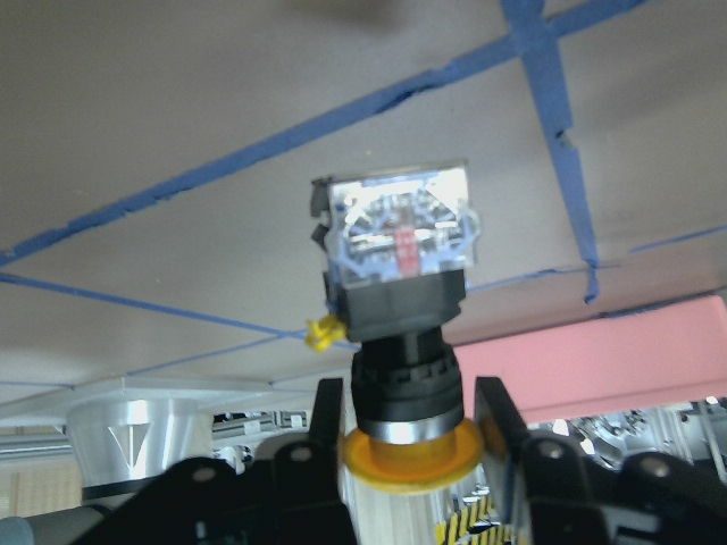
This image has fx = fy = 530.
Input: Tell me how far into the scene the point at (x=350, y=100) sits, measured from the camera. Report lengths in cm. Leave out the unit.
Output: 15.4
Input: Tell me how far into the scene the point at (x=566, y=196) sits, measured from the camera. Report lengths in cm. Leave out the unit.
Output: 24.5
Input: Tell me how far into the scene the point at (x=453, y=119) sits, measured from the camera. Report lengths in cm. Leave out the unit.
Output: 17.1
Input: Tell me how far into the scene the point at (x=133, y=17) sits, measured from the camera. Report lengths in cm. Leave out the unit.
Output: 11.5
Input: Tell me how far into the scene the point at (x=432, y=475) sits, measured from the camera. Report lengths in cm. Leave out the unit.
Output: 12.5
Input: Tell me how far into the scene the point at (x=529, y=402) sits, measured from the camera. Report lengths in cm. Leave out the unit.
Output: 57.6
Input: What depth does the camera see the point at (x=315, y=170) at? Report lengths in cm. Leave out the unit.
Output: 19.0
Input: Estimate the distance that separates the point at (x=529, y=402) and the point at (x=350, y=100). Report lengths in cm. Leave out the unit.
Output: 49.6
